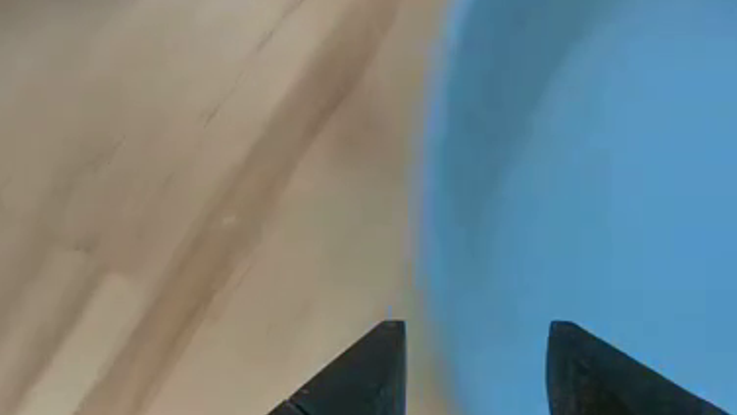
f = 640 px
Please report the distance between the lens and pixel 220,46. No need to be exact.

approx. 13 centimetres

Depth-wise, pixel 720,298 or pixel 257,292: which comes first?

pixel 257,292

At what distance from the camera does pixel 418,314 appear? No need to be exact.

approx. 15 centimetres

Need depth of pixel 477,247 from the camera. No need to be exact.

approx. 15 centimetres

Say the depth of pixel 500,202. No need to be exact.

approx. 15 centimetres

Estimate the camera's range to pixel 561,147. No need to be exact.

approx. 15 centimetres

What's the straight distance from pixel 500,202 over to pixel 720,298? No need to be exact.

approx. 8 centimetres

